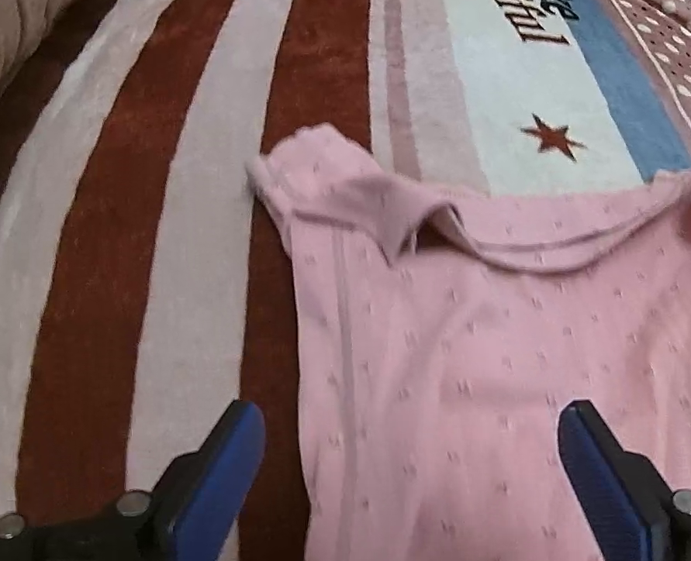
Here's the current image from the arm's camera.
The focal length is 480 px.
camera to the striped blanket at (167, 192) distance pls ~11.4 inches.
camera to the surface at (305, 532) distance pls ~7.9 inches.
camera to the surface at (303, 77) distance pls ~13.6 inches.
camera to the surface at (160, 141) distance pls ~12.3 inches.
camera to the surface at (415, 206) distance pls ~9.4 inches.
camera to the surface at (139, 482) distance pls ~8.2 inches.
